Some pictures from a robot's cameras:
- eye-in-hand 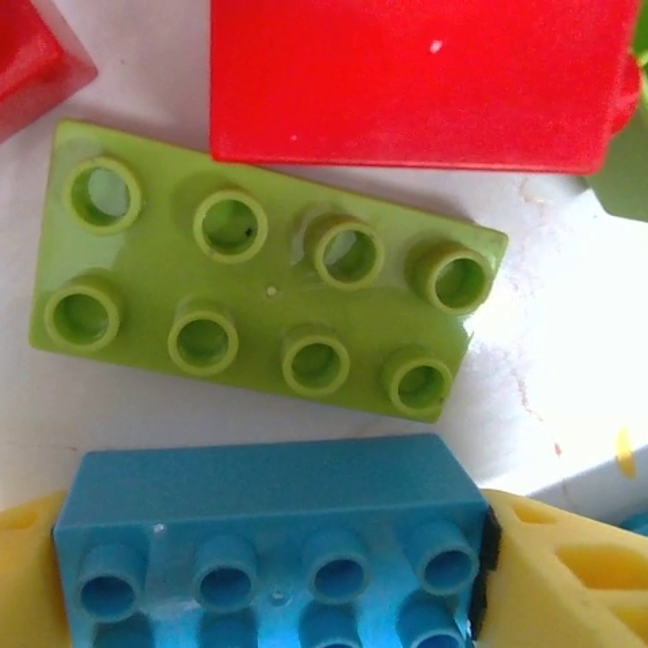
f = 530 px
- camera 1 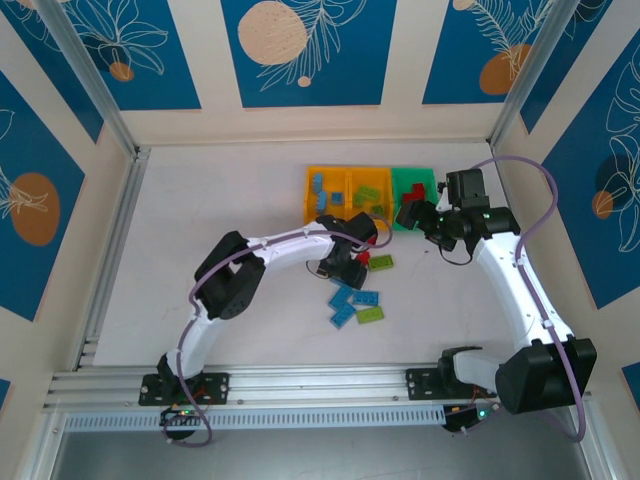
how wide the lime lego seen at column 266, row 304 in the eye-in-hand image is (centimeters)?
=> 3.0 centimeters
